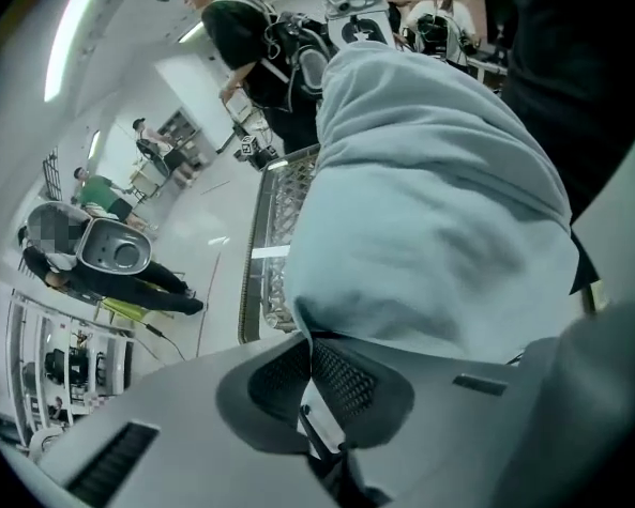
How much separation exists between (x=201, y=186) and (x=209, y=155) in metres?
0.963

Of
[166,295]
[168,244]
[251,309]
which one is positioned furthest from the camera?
[168,244]

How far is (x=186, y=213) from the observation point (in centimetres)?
204.9

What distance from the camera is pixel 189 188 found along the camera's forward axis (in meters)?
2.487

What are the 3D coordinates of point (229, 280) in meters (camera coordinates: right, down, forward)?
(-0.746, 0.230, 1.256)

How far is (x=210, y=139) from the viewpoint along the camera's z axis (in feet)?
8.158

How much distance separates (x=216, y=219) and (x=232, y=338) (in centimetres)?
135.5

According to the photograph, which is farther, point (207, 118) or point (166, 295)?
point (207, 118)

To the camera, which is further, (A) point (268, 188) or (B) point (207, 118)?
(B) point (207, 118)

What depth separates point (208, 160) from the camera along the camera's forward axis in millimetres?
2622

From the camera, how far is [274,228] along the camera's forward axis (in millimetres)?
422

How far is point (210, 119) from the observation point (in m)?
2.340

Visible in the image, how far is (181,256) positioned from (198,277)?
0.592 metres

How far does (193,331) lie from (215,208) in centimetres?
146.9

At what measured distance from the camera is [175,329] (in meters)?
1.204

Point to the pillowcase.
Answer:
(423, 215)

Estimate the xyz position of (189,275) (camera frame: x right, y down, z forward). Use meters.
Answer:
(-1.380, 0.234, 1.444)

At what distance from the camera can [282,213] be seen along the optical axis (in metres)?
0.440
